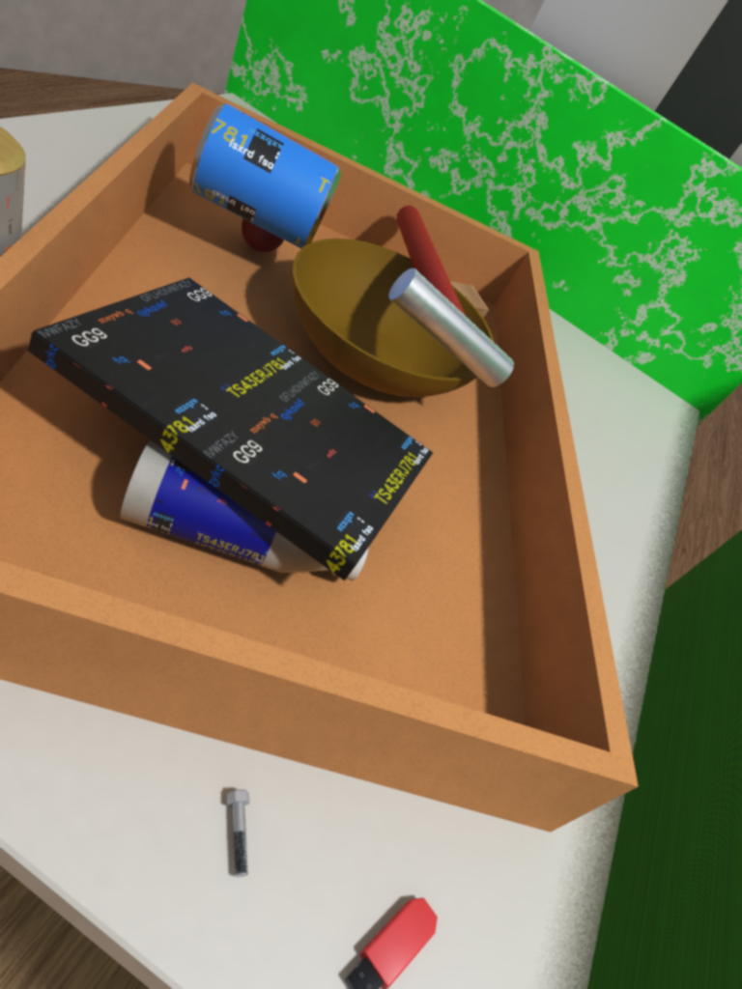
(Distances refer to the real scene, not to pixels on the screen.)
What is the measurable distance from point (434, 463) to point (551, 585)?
5.94 inches

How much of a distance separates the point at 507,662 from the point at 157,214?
0.502 metres

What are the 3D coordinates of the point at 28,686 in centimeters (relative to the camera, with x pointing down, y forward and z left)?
(9.0, 31.8, 16.1)

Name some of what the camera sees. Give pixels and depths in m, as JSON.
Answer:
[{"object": "USB stick", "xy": [394, 946], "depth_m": 0.303}, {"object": "can", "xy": [263, 176], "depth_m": 0.540}]

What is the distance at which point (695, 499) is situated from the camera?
258.3 centimetres

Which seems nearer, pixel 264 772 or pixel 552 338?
pixel 264 772

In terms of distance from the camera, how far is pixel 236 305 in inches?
22.91

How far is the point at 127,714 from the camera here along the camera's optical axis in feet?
1.077

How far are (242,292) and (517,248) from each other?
0.325 m

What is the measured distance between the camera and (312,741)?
329 mm

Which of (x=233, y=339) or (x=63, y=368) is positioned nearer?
(x=63, y=368)

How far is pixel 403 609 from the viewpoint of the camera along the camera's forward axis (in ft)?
1.435

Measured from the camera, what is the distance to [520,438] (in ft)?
1.911

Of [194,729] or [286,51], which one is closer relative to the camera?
[194,729]

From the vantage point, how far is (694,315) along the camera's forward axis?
78.7 cm

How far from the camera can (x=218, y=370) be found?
1.386ft

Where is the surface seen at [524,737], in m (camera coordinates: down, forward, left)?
(0.116, 0.321, -0.073)

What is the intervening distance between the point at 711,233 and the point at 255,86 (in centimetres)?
59.6
